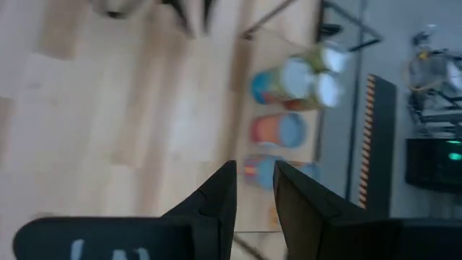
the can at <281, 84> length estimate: 0.113 m
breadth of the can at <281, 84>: 0.059 m
